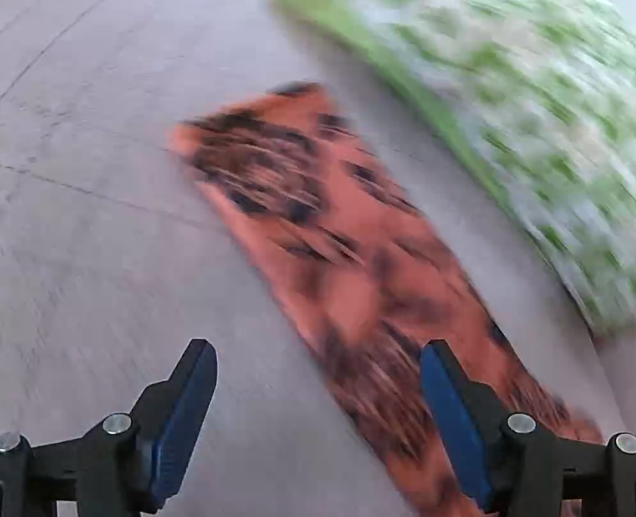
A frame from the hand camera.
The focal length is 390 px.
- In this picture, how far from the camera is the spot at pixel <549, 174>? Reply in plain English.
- I'd say 26.6 centimetres.
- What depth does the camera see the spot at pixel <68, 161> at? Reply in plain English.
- It's 13.2 centimetres away.
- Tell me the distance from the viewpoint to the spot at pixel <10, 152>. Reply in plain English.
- That's 11.7 centimetres.
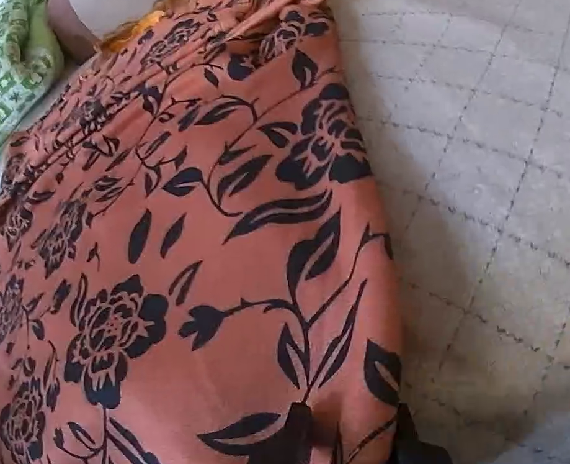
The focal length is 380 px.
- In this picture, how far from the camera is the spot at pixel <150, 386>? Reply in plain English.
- I'd say 14.0 centimetres.
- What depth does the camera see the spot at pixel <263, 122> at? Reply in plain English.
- It's 19.4 centimetres away.
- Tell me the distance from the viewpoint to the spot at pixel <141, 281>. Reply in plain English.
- That's 17.5 centimetres.
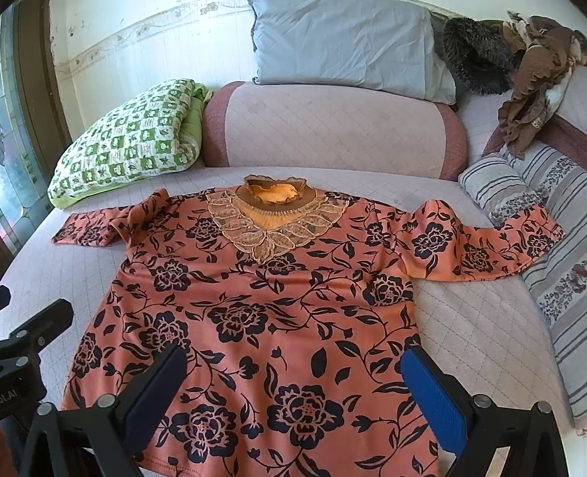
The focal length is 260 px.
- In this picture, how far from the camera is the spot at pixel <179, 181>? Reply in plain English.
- I'd say 64.5 centimetres.
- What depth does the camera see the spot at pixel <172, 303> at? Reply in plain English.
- It's 35.1 centimetres away.
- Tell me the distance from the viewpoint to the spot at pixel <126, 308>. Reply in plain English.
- That's 33.7 centimetres.
